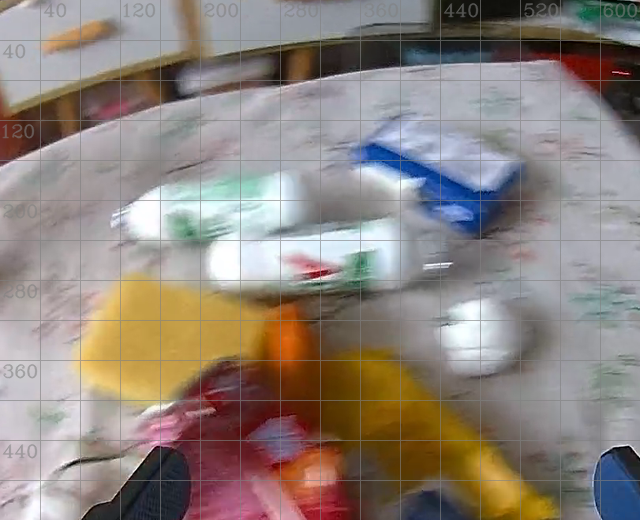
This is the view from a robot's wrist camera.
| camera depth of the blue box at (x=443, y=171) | 0.27 m |
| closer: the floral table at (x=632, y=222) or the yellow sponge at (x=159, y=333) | The yellow sponge |
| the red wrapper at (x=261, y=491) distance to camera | 0.13 m |
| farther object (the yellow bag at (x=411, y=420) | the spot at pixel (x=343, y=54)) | The spot at pixel (x=343, y=54) |
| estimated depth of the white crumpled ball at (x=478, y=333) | 0.21 m |
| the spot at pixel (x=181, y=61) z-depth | 0.76 m |
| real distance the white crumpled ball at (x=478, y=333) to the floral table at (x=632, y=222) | 0.15 m |
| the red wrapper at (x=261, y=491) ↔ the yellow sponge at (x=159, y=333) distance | 0.10 m |
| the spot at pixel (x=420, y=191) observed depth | 0.28 m |
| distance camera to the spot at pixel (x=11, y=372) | 0.24 m |
